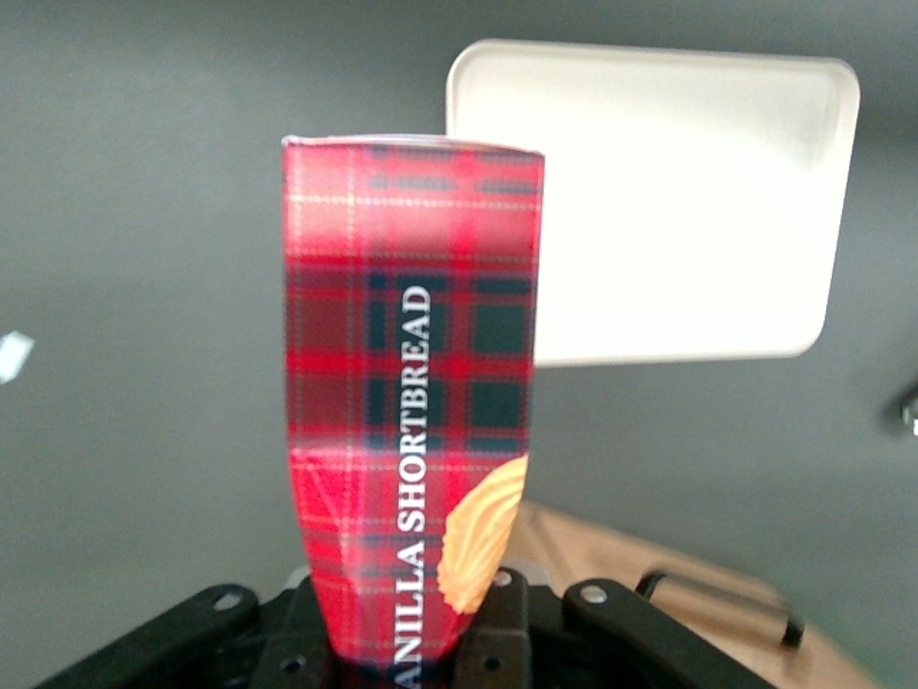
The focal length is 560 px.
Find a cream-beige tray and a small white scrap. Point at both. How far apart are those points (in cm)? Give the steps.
Cream-beige tray: at (674, 200), depth ≈ 50.3 cm
Small white scrap: at (16, 353), depth ≈ 44.2 cm
Gap across the image ≈ 56.6 cm
Depth gap = 50.3 - 44.2 = 6.1 cm
Distance = √(gap across the image² + depth gap²) = √(56.6² + 6.1²) = 56.9 cm
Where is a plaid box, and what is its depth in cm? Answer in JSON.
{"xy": [409, 402], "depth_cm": 9.2}
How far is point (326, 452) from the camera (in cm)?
9.2
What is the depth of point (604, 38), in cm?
45.9
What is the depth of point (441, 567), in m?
0.094
